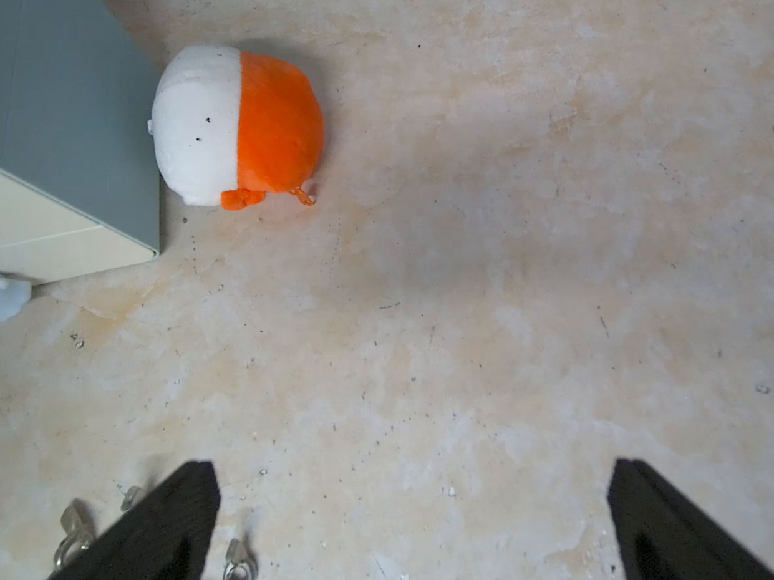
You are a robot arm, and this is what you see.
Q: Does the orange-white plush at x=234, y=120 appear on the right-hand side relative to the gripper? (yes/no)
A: No.
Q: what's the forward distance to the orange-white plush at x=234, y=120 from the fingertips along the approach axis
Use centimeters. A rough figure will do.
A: 17
